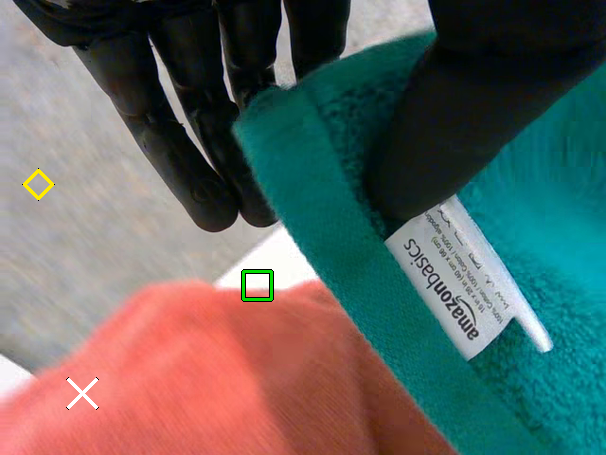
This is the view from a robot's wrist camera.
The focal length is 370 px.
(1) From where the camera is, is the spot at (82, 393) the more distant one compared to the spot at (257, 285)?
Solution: No.
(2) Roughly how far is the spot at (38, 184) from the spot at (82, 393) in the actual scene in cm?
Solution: 36.7
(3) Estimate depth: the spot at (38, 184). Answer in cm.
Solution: 48.2
